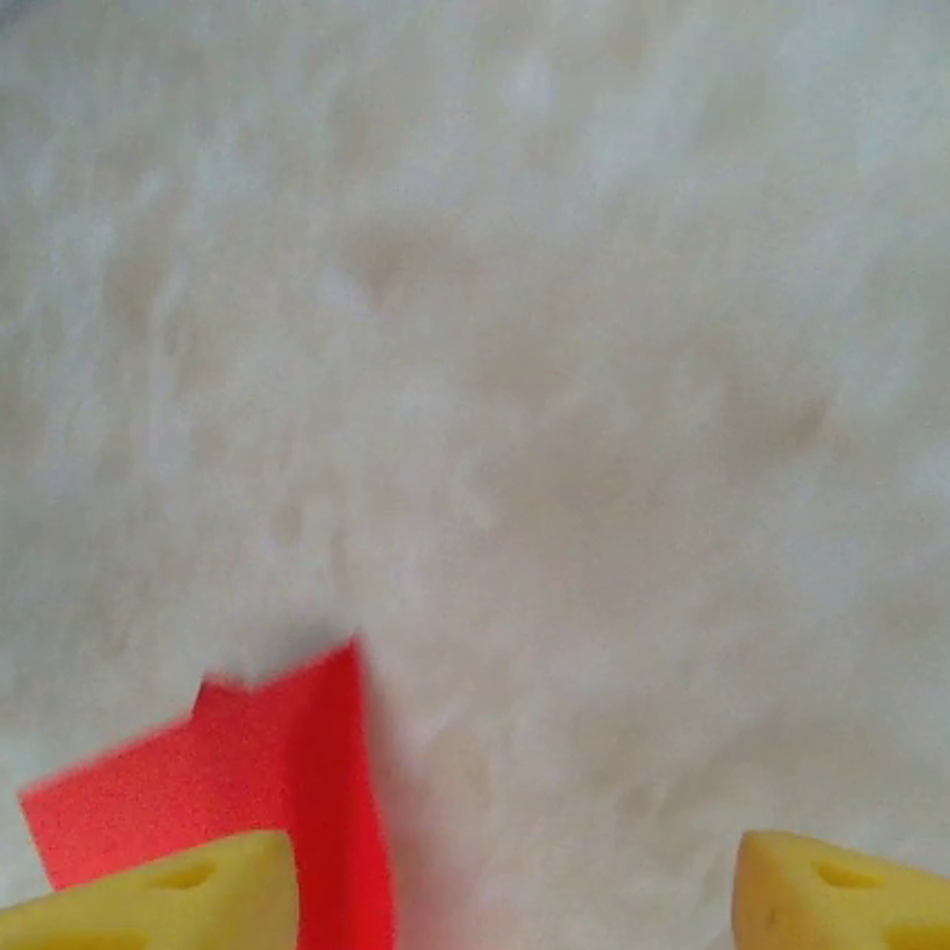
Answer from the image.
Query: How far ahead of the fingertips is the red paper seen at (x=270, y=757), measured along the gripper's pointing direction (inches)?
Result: I'd say 4.2 in.
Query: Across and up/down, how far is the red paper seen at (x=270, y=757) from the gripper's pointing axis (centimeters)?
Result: You'd move 6.0 cm to the left and 7.1 cm down.
